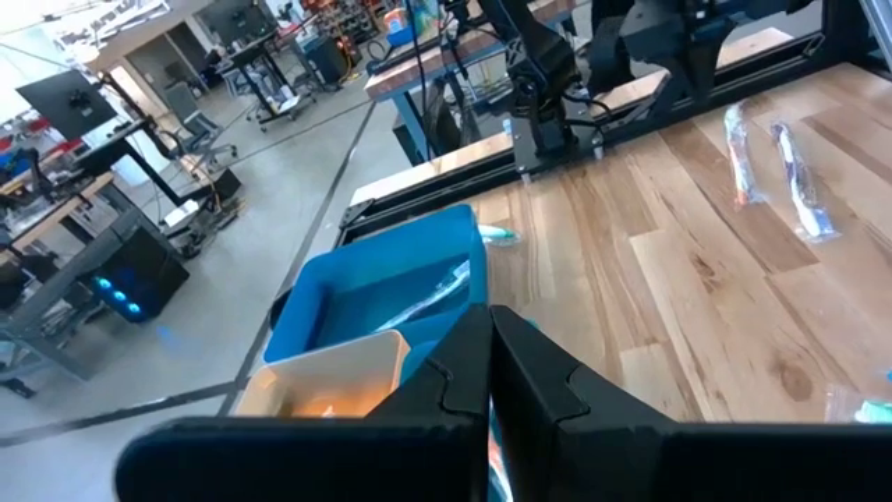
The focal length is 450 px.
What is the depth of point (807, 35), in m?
0.585
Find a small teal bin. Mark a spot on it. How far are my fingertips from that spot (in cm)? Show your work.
Where the fingertips would meet: at (490, 333), depth ~ 11.0 cm
Small teal bin: at (379, 274), depth ~ 63.4 cm
Ahead = object depth - fingertip depth = 63.4 - 11.0 = 52.4 cm
Right of the fingertips ~ -10.7 cm
Down from the fingertips ~ 0.8 cm
Total distance = sqrt(ahead**2 + right**2 + down**2) = sqrt(52.4**2 + (-10.7)**2 + 0.8**2) = 53.5 cm
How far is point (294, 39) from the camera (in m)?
5.421
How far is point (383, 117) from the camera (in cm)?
422.8
